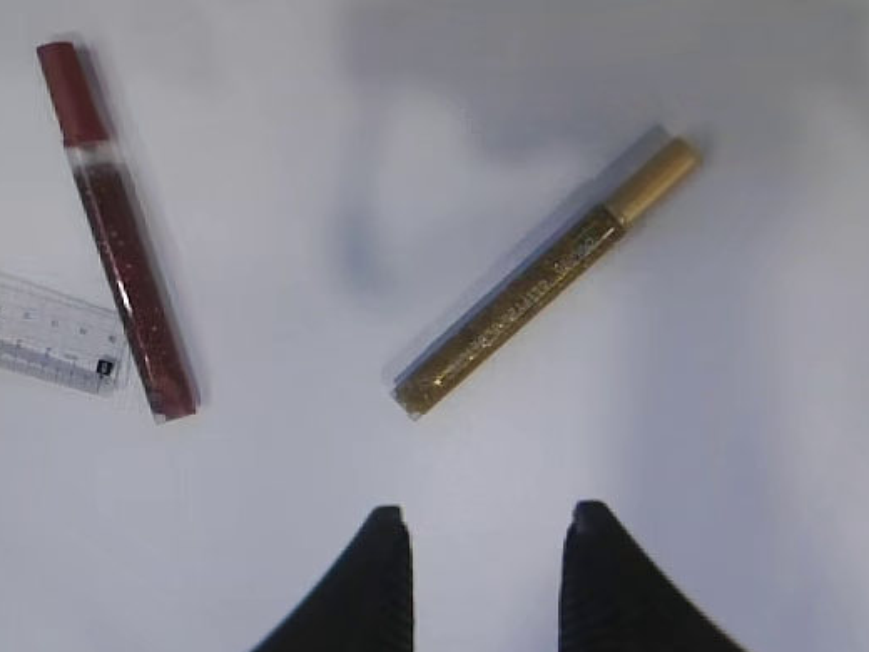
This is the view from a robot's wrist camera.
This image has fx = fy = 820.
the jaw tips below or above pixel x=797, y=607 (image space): above
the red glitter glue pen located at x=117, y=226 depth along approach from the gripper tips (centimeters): 17.9
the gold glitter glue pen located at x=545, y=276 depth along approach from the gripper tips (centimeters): 16.2
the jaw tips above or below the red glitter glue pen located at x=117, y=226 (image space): below
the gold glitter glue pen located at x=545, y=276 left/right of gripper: right
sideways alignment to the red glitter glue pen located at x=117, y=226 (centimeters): 12.1 left
